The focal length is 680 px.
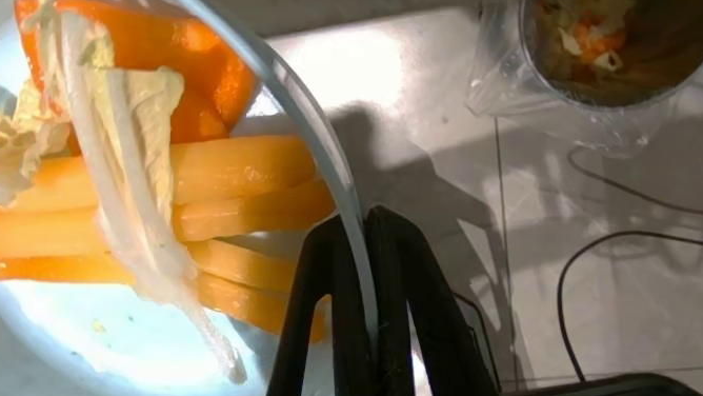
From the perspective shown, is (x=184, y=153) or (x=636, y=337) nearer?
(x=184, y=153)

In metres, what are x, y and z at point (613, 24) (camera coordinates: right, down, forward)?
(0.335, -0.220, 0.917)

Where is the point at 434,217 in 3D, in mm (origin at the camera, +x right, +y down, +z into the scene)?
(125, 32, 1058)

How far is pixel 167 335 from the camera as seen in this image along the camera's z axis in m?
0.15

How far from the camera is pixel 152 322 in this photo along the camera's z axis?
15.5 centimetres

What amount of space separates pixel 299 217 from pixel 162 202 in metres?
0.02

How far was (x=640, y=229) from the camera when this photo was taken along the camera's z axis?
1037mm

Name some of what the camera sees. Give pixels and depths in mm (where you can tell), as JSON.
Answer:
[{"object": "scraps", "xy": [137, 205], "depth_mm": 118}, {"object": "clear plastic bag liner", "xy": [626, 38]}]

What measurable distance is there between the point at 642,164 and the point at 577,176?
0.298 ft

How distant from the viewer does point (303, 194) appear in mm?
122

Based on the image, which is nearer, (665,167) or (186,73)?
(186,73)

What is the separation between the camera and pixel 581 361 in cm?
109.4

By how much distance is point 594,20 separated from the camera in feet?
3.02

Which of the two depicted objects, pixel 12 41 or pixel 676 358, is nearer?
pixel 12 41

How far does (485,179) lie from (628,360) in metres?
0.38

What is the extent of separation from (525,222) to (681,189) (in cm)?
22.3

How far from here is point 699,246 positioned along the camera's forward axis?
103.4 centimetres

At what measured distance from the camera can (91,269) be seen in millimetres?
134
